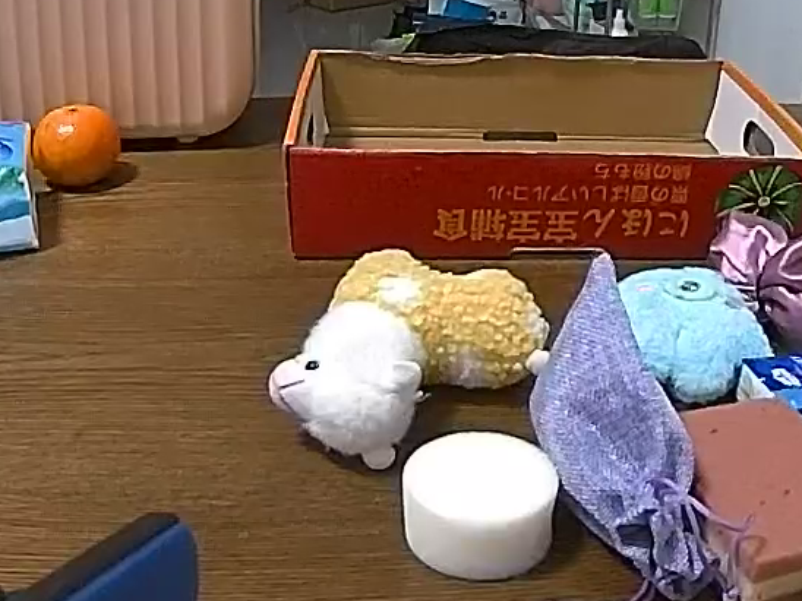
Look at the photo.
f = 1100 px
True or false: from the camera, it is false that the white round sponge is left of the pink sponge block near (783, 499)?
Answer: False
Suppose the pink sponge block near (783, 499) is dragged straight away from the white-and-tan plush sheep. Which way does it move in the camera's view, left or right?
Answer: Right
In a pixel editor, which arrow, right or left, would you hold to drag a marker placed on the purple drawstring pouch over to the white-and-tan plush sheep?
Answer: Left
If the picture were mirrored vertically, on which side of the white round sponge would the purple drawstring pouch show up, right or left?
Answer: Right
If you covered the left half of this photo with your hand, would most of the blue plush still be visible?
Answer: Yes
